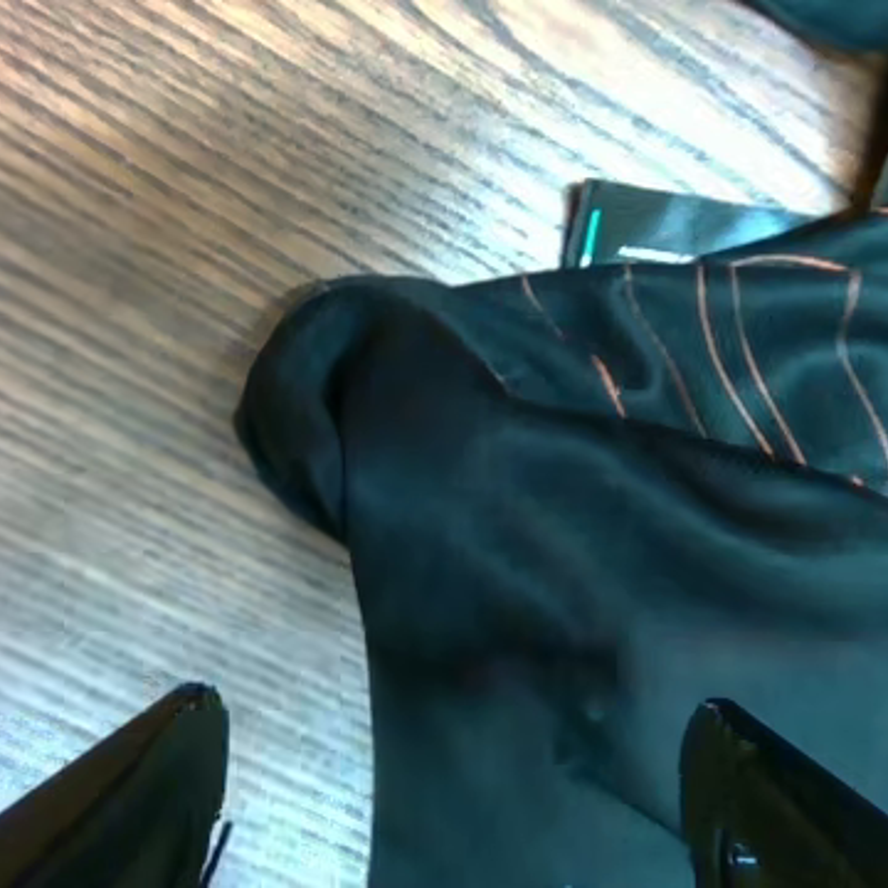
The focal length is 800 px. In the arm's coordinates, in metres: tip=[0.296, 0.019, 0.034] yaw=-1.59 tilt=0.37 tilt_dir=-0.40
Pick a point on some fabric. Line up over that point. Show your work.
Fabric: at (817, 477)
Where the gripper would land: (424, 628)
Error right in the picture ~ 0.062 m
Error up in the picture ~ 0.025 m
Picture right, in the arm's axes = (cos(yaw), sin(yaw)) = (cos(-1.59), sin(-1.59)) = (-0.019, -1.000)
Picture up, in the arm's axes = (-sin(yaw), cos(yaw)) = (1.000, -0.019)
Move = error right * picture right + error up * picture up = 0.062 * (-0.019, -1.000) + 0.025 * (1.000, -0.019) = (0.024, -0.062) m
Goal = tip + move = (0.296, 0.019) + (0.024, -0.062) = (0.320, -0.043) m
Distance to move = sqrt(0.024**2 + (-0.062)**2) = 0.066 m
Lined up already (within 0.02 m)? 0.066 >= 0.02, so no
